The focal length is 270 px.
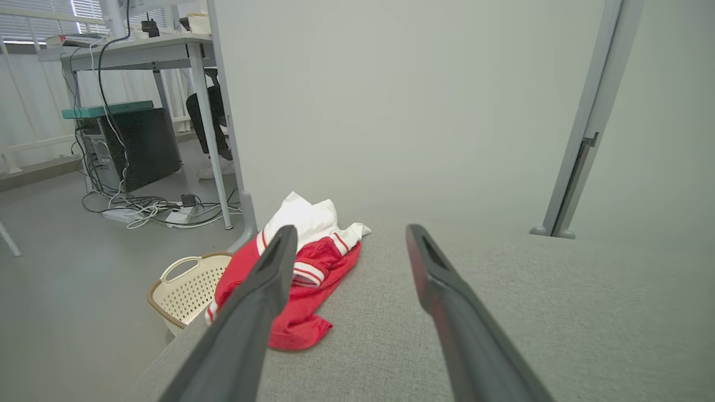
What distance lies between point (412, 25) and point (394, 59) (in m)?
0.084

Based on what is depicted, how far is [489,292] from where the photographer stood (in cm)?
32.4

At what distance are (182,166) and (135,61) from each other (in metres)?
1.360

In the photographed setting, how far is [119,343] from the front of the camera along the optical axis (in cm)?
74.4

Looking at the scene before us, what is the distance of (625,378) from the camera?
22.3 centimetres

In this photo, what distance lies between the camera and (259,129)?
0.893m

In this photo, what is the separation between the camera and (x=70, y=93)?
56.76 inches

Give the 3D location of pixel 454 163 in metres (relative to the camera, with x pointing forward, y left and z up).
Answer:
(0.764, -0.270, 0.141)

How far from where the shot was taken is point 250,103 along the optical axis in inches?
34.00

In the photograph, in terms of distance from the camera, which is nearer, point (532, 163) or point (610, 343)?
point (610, 343)

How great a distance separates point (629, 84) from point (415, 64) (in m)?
0.479

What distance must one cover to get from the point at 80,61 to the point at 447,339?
6.112 feet

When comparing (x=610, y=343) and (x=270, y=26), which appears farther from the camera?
(x=270, y=26)

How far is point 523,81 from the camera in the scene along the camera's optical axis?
25.20 inches

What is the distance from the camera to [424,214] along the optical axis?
0.853 m

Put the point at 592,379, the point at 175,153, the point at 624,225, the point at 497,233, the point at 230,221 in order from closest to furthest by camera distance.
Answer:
1. the point at 592,379
2. the point at 497,233
3. the point at 624,225
4. the point at 230,221
5. the point at 175,153

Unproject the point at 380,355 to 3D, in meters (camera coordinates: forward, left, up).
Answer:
(0.256, -0.021, -0.133)

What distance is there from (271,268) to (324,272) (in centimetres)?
25.6

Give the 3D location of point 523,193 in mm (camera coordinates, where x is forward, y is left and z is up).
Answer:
(745, -452, 56)

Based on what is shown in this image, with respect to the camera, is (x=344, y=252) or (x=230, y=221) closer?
(x=344, y=252)

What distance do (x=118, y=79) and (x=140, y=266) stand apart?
2168 mm

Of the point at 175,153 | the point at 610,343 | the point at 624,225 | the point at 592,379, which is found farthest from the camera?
the point at 175,153

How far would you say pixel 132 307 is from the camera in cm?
86.4
